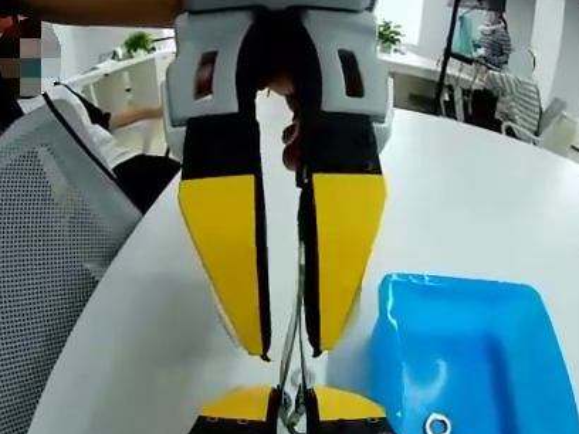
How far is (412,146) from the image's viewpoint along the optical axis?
1.516ft

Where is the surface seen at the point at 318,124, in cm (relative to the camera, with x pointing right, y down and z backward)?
(0.9, -2.8, -8.7)

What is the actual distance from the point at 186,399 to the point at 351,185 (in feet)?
0.513

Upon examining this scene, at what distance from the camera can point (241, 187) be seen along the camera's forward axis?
76mm

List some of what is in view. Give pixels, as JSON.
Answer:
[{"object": "tweezers", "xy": [290, 372]}]

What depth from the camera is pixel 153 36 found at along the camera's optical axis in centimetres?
340.5

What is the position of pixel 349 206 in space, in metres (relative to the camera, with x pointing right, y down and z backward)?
(0.016, -0.003, -0.079)

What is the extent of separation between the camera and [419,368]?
16.4cm

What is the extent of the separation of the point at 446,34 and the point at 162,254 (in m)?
4.303

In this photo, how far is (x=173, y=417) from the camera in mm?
137

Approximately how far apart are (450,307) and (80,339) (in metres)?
0.266

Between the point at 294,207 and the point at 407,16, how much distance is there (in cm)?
419.7

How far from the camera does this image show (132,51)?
2.872 metres

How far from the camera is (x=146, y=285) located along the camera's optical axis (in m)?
0.219

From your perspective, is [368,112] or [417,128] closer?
[368,112]

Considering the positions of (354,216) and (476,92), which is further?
(476,92)

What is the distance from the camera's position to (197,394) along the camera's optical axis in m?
0.151

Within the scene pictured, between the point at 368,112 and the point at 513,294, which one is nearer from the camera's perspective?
the point at 368,112
